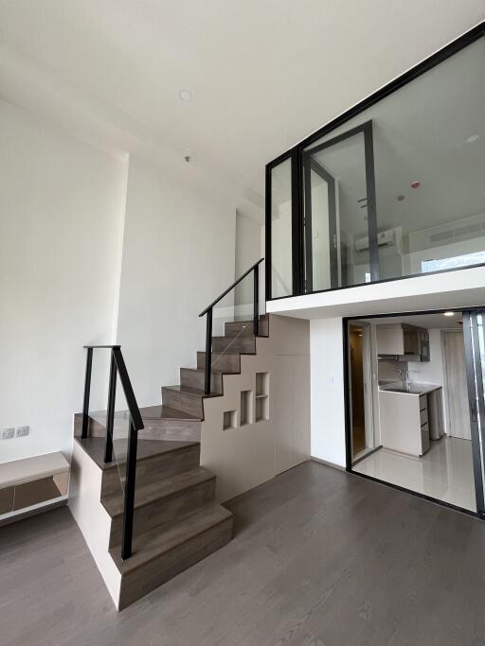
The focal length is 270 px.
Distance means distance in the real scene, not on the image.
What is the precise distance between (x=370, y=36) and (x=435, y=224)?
5.47 feet

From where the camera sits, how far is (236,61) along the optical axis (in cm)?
244

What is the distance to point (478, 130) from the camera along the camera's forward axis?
2236mm

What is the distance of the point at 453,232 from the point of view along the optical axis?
2232 mm

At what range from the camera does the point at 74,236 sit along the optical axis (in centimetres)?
311

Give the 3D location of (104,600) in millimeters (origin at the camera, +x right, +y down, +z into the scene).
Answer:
(-909, 1830, 1762)

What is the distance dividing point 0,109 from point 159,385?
3.41 meters

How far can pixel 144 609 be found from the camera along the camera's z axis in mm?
1693

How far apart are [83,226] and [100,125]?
1.14 meters

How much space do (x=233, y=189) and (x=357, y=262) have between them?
101 inches

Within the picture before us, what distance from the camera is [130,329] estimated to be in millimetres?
3334

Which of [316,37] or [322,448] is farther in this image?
[322,448]

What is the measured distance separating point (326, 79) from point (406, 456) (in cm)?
522

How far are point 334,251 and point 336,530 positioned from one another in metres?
2.78

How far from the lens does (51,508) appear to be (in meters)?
2.74

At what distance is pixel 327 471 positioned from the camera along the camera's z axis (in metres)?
3.70

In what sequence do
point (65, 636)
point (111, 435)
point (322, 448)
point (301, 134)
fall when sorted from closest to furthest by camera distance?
point (65, 636), point (111, 435), point (301, 134), point (322, 448)

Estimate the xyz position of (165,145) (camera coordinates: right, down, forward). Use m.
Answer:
(-0.97, -2.25, 3.37)

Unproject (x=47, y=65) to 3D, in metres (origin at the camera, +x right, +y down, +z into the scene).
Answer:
(-1.80, -2.38, 2.47)

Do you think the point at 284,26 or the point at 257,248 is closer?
the point at 284,26

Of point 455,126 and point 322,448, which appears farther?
point 322,448

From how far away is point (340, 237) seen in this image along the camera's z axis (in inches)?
118

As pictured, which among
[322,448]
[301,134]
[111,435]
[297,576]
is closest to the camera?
[297,576]
